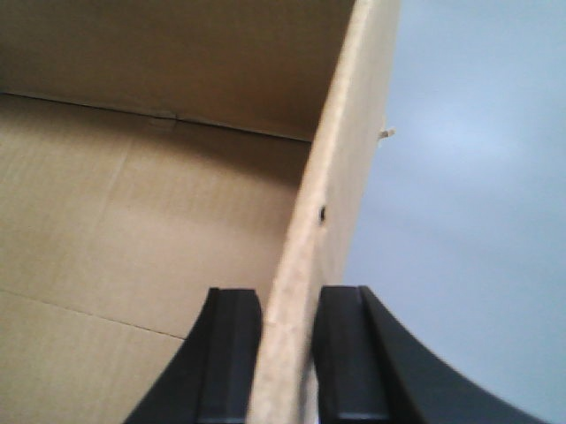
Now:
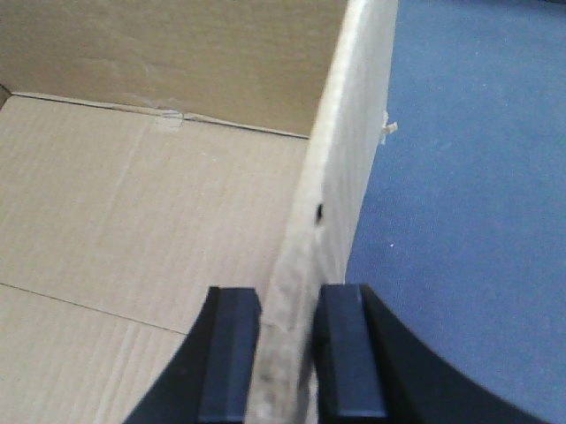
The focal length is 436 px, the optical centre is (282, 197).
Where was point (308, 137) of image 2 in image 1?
[307, 140]
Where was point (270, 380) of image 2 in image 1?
moved
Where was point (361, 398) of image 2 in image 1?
on the gripper
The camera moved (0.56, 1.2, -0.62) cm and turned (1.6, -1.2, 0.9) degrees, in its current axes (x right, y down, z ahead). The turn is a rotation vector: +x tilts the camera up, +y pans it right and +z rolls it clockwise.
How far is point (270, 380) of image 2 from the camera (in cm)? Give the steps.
In image 1: it moved, so can't triangulate
Depth by eye ≈ 8.7 cm
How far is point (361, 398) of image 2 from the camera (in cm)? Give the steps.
In image 1: it moves with the camera, so can't triangulate
Depth by eye ≈ 7.5 cm
